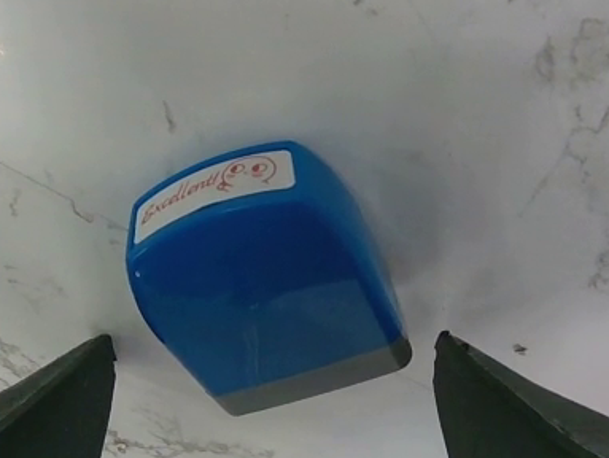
**checking depth order, point (576,441) or point (239,428) nearer the camera?**
point (576,441)

**checking depth order, point (581,318) or point (552,5) nearer the camera?**
point (552,5)

**Camera-to-point (46,102) range? Report lengths in cm. Number only.**
10.0

**what depth is point (220,180) at
Report lengths in cm. Number only.**
10.3

